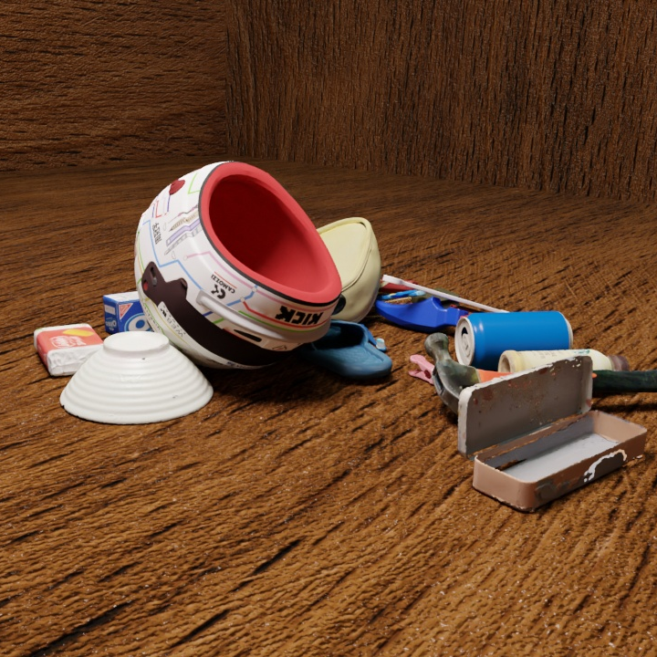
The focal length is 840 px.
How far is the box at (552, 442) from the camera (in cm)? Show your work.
Edge pixels: (480, 492), (630, 421)
True size across the line of sight ≈ 16.8 cm
Size in the image = √((630 - 480)² + (492 - 421)²) = 166 px
Distance = focal length · true size / size in the image = 840 · 16.8 / 166 = 85.0 cm
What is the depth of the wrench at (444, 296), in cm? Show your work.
Edge pixels: (380, 282), (508, 311)
True size across the line of sight ≈ 20.5 cm
Size in the image = √((508 - 380)² + (311 - 282)²) = 131 px
Distance = focal length · true size / size in the image = 840 · 20.5 / 131 = 131.5 cm
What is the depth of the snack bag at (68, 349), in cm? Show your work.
Edge pixels: (33, 342), (103, 342)
True size across the line of sight ≈ 9.1 cm
Size in the image = 103 - 33 = 70 px
Distance = focal length · true size / size in the image = 840 · 9.1 / 70 = 109.2 cm
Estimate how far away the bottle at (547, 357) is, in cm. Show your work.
Edge pixels: (497, 362), (627, 360)
True size across the line of sight ≈ 16.6 cm
Size in the image = √((627 - 497)² + (362 - 360)²) = 130 px
Distance = focal length · true size / size in the image = 840 · 16.6 / 130 = 107.3 cm
